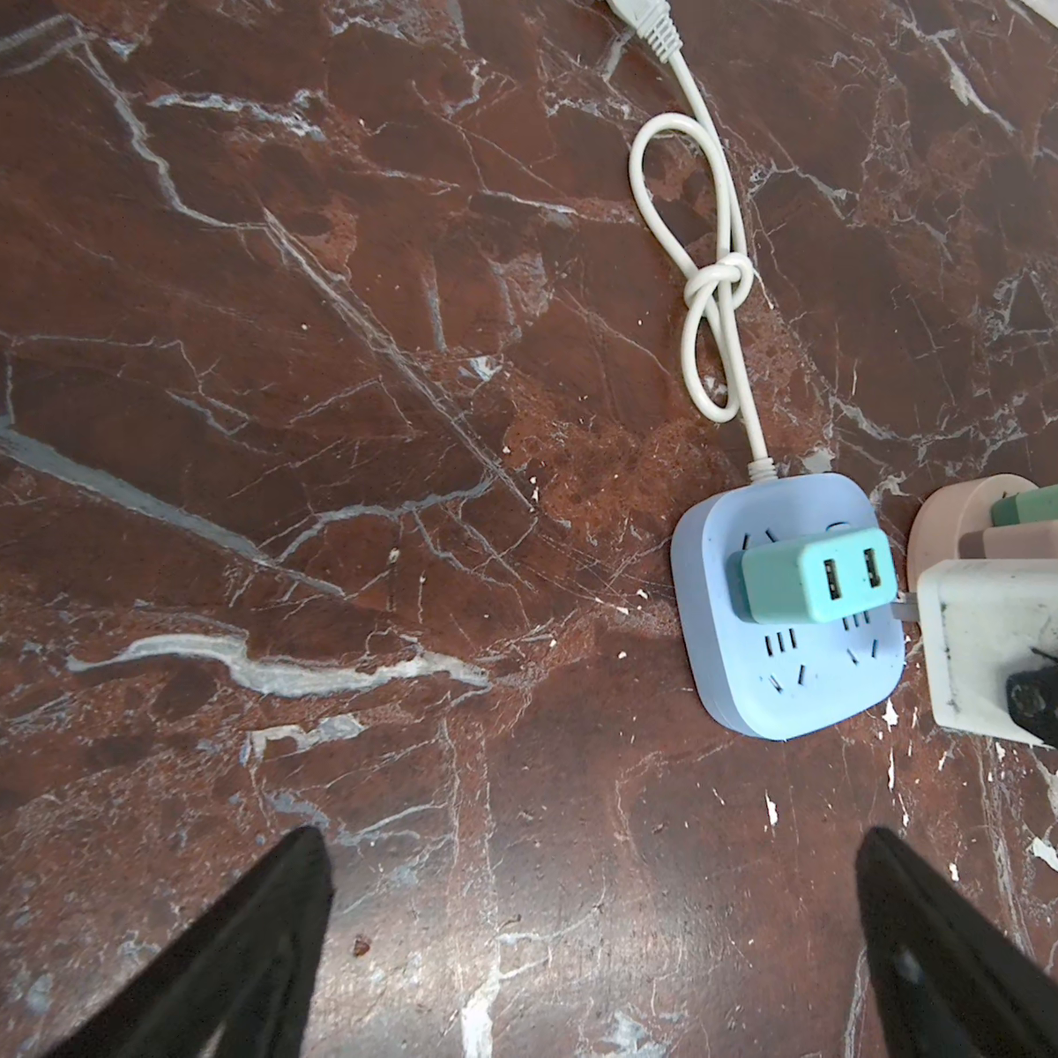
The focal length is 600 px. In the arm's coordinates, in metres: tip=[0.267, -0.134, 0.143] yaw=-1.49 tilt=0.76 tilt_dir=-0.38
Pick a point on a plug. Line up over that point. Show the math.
Plug: pixel (816, 578)
Going straight down, the gripper lands at: (446, 748)
Gap right in the picture ≈ 0.105 m
Gap up in the picture ≈ 0.054 m
Picture right, in the arm's axes = (cos(yaw), sin(yaw)) = (cos(-1.49), sin(-1.49)) = (0.081, -0.997)
Picture up, in the arm's axes = (-sin(yaw), cos(yaw)) = (0.997, 0.081)
Move = gap right * picture right + gap up * picture up = 0.105 * (0.081, -0.997) + 0.054 * (0.997, 0.081) = (0.062, -0.100) m
New position = tip + move = (0.267, -0.134) + (0.062, -0.100) = (0.329, -0.234) m
Distance to move = sqrt(0.062^2 + (-0.100)^2) = 0.118 m
Lined up before moving (within 0.02 m)? 0.118 >= 0.02, so no
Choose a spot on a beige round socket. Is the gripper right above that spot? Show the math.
Beige round socket: pixel (951, 516)
Going straight down, the gripper lands at: (446, 748)
Gap right in the picture ≈ 0.244 m
Gap up in the picture ≈ 0.095 m
Picture right, in the arm's axes = (cos(yaw), sin(yaw)) = (cos(-1.49), sin(-1.49)) = (0.081, -0.997)
Picture up, in the arm's axes = (-sin(yaw), cos(yaw)) = (0.997, 0.081)
Move = gap right * picture right + gap up * picture up = 0.244 * (0.081, -0.997) + 0.095 * (0.997, 0.081) = (0.114, -0.236) m
New position = tip + move = (0.267, -0.134) + (0.114, -0.236) = (0.381, -0.370) m
Distance to move = sqrt(0.114^2 + (-0.236)^2) = 0.262 m
Lined up (within 0.02 m)? 0.262 >= 0.02, so no
